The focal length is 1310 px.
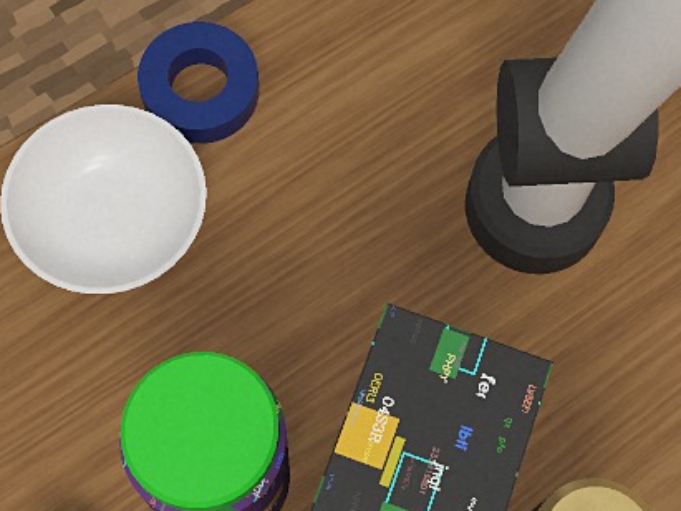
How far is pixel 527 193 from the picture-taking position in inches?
24.97

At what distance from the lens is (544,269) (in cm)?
68.0

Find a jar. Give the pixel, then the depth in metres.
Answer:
(207, 448), 0.528 metres

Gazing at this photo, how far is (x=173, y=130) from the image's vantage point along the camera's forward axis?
0.68 metres

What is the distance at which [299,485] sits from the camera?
654mm

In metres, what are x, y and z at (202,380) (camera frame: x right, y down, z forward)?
(-0.056, 0.051, 0.537)

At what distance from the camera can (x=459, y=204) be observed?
2.307 feet

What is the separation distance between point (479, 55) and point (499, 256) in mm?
124

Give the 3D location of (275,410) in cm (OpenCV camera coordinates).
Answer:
(-2.6, 6.3, 53.5)

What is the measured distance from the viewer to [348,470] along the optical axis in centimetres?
45.9

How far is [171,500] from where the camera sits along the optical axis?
52.2 centimetres

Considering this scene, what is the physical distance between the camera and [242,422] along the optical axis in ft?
1.74
